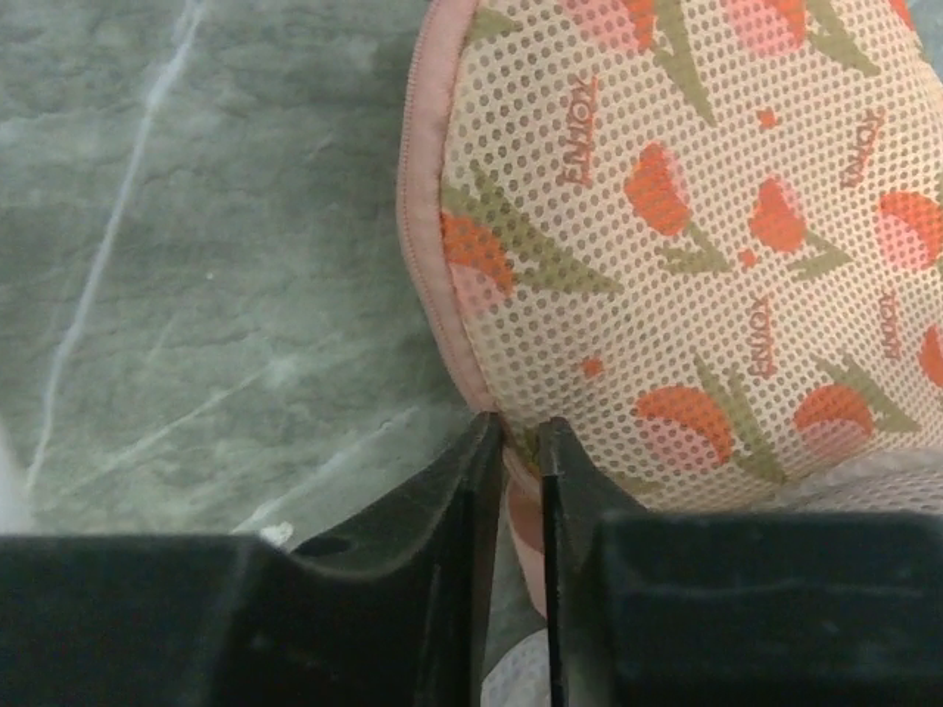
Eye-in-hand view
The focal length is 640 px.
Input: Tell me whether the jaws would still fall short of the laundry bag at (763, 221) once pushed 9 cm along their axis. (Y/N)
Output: N
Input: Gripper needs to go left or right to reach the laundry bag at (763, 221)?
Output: My answer: right.
